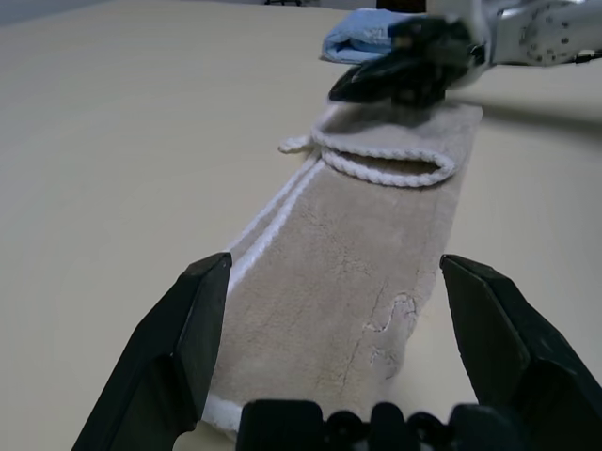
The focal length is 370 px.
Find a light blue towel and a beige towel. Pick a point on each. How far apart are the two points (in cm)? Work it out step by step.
Light blue towel: at (360, 39), depth ≈ 50.2 cm
Beige towel: at (335, 267), depth ≈ 24.8 cm
Gap in the image plane ≈ 28.8 cm
Depth gap = 50.2 − 24.8 = 25.4 cm
Straight-line distance = √(gap in the image plane² + depth gap²) = √(28.8² + 25.4²) = 38.4 cm
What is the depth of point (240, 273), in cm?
24.7
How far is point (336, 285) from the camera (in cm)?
23.7
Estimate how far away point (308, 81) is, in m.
0.499
